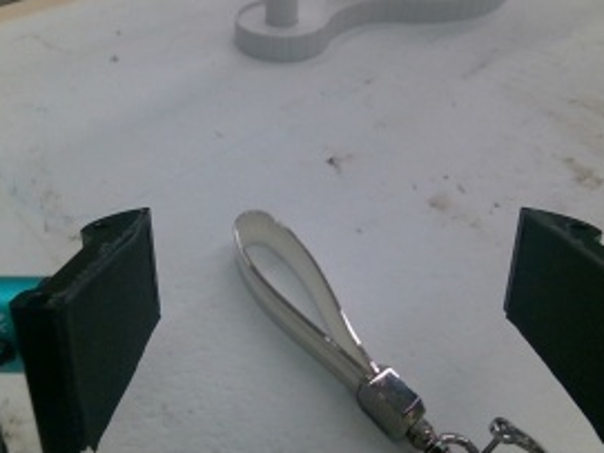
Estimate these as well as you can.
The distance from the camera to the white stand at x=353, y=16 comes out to 318 mm.
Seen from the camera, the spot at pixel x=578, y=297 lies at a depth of 86 mm.
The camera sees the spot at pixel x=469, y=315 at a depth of 172 mm.
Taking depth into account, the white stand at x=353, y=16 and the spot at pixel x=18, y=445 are 295 mm apart.
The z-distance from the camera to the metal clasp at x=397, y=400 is 137 mm.
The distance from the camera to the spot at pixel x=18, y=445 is 125 mm.
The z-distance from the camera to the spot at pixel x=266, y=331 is 164 mm.
